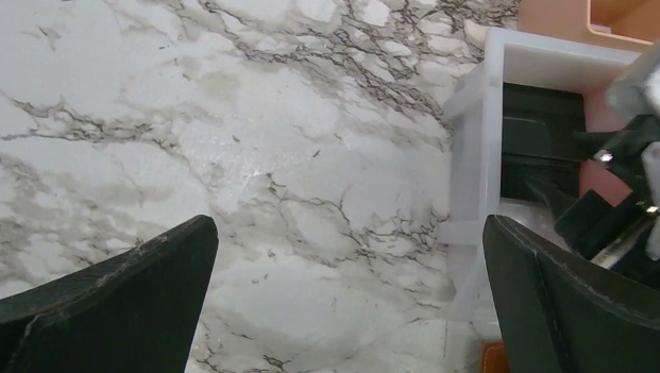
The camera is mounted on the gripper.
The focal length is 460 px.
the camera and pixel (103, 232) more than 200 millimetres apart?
Yes.

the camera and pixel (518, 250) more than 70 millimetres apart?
Yes.

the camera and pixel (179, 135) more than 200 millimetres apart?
Yes.

